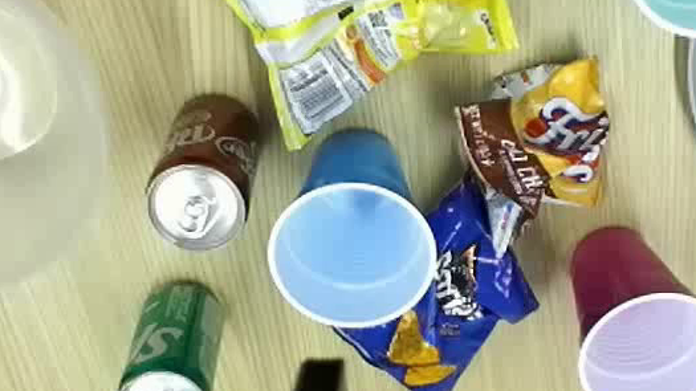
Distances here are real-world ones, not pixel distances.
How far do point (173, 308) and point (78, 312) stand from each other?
0.082 m

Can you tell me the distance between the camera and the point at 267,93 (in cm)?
62.7

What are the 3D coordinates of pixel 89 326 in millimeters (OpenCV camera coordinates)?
(-183, 95, 704)

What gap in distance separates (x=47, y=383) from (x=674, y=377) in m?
0.449

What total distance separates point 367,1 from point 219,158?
0.121 meters

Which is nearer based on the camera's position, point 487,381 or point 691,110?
point 691,110

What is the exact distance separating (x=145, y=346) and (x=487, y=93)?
0.891 feet

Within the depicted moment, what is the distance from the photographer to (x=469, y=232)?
0.614 m

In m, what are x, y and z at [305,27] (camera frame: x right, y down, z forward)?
(-0.022, -0.092, 0.552)

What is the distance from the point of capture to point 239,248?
67.7 centimetres

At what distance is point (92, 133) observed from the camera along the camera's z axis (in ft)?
1.868

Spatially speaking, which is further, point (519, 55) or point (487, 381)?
point (487, 381)

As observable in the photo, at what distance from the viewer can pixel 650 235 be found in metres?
0.665

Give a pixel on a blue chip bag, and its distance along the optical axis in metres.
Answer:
(464,298), 0.634 metres

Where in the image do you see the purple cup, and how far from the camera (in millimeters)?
(650, 325), 643 millimeters

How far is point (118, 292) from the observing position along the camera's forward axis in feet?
2.265

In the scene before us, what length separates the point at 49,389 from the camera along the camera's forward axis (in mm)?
728

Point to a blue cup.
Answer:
[351,253]

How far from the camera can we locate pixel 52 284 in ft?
2.264

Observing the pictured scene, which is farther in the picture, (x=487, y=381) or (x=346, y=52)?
(x=487, y=381)
